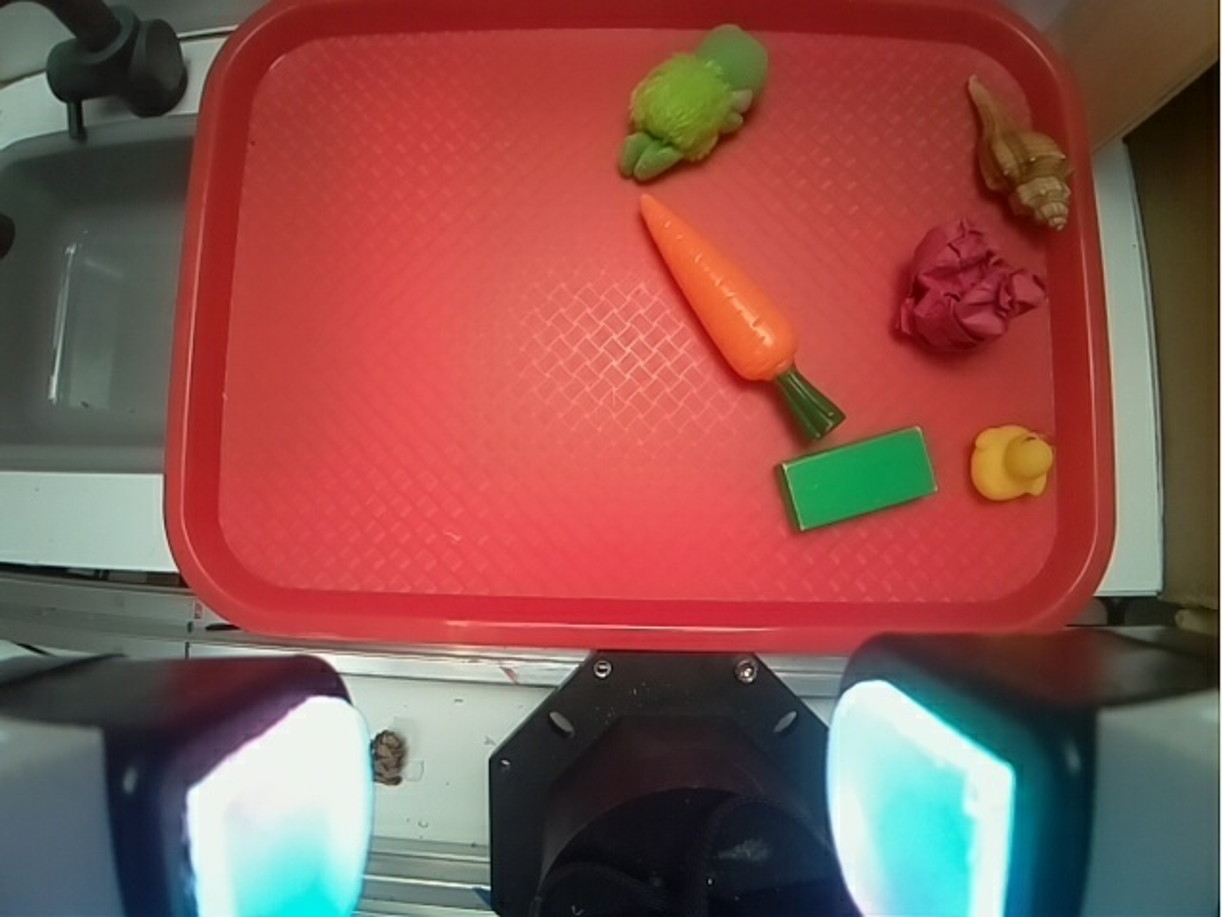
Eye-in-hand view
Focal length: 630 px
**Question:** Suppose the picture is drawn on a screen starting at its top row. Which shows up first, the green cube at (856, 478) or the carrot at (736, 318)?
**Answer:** the carrot

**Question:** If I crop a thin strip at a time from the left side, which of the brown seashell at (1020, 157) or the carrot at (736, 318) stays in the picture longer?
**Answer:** the brown seashell

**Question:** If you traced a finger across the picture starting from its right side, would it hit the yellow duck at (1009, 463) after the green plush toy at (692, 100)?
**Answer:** no

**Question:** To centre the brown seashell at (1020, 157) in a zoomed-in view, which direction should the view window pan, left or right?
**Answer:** right

